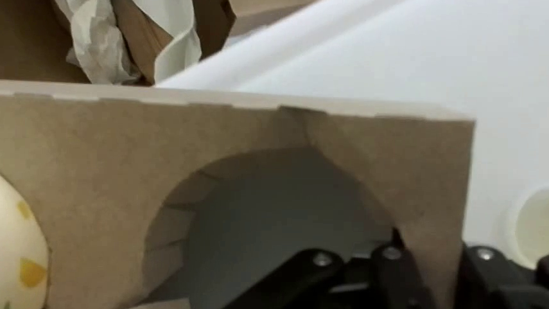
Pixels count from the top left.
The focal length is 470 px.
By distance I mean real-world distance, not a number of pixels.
the point at (18, 127)–the point at (271, 158) distance	0.074 metres
the point at (18, 127) depth (from camera)	0.147 metres
measured depth of the point at (528, 72)	0.226 metres
